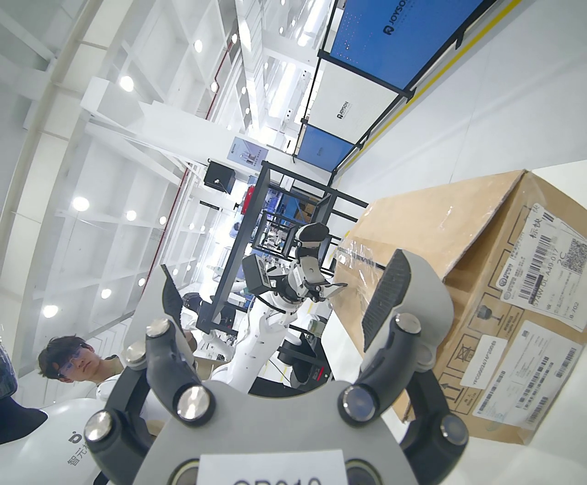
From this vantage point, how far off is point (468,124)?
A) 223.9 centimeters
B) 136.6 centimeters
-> B) 136.6 centimeters
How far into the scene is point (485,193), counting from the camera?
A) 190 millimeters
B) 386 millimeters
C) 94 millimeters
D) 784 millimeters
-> A) 190 millimeters
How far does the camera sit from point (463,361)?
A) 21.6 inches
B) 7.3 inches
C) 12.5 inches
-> B) 7.3 inches
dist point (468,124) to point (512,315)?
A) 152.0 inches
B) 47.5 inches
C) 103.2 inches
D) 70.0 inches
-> D) 70.0 inches
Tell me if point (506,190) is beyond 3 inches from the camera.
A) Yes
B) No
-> A) Yes
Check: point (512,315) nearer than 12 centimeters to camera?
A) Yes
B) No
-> B) No
